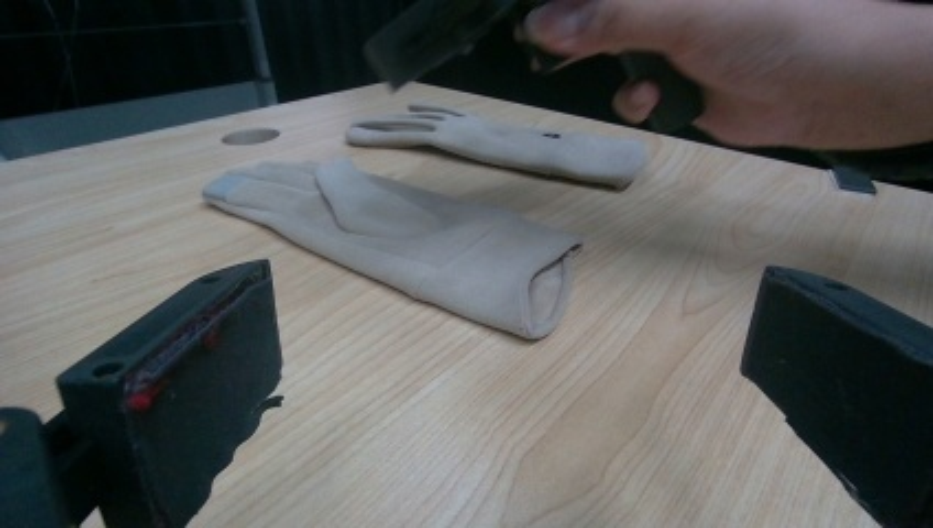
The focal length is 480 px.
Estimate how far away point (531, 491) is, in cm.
14.1
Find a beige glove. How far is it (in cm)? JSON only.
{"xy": [588, 159], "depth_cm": 34.7}
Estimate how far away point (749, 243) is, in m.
0.265
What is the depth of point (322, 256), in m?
0.256
